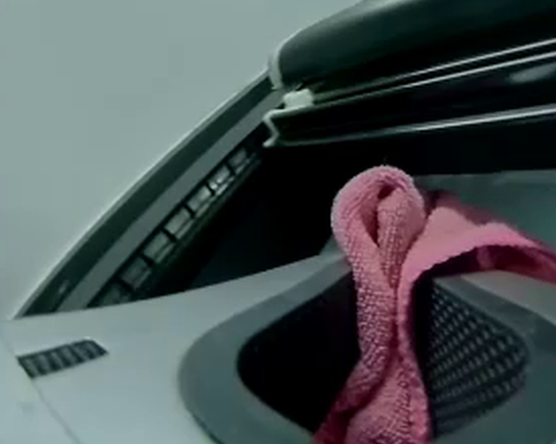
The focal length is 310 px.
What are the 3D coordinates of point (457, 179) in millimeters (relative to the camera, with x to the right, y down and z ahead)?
(104, -20, 162)

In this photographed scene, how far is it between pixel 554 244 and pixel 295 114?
0.140m

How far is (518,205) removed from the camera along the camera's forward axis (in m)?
0.123

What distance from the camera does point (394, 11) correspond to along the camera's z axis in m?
0.111

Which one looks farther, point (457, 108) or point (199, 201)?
point (199, 201)

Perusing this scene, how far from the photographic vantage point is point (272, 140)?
170 millimetres

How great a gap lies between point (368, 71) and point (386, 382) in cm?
14.0

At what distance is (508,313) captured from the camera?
6.3 centimetres

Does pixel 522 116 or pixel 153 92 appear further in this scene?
pixel 153 92

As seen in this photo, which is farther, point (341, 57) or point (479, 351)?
point (341, 57)

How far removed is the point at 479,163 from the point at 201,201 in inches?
5.92

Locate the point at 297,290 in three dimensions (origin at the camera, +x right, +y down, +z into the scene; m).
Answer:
(0.005, 0.018, 0.088)

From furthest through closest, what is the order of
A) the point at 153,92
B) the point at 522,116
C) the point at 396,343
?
the point at 153,92 → the point at 396,343 → the point at 522,116

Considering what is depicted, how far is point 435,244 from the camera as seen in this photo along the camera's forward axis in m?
0.094

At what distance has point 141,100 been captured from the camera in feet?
0.724

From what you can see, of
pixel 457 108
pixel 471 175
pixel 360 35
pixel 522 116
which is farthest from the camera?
pixel 471 175

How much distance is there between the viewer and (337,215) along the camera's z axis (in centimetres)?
10.6

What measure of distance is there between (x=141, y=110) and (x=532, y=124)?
24.1 cm

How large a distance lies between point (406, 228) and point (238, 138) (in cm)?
11.2

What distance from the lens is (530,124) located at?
65 millimetres

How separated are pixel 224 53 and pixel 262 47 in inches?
1.65

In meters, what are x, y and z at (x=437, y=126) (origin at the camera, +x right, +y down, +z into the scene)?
(0.053, -0.030, 0.090)

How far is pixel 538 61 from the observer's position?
0.058 metres
